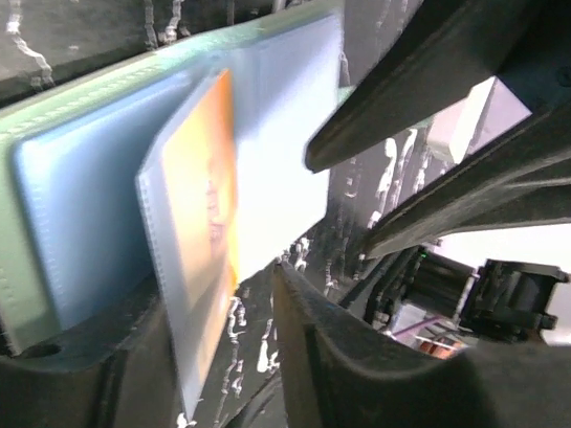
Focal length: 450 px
- camera depth of the spot at (x=254, y=357): 24.3 cm
- distant one of the spot at (x=94, y=263), the spot at (x=293, y=116): the spot at (x=293, y=116)
- depth to the spot at (x=150, y=414): 7.9 cm
- further back: the spot at (x=197, y=324) or the spot at (x=359, y=2): the spot at (x=359, y=2)
- the spot at (x=465, y=179) camera depth: 11.6 cm
- Distance (the spot at (x=197, y=324), the spot at (x=293, y=116)): 8.8 cm
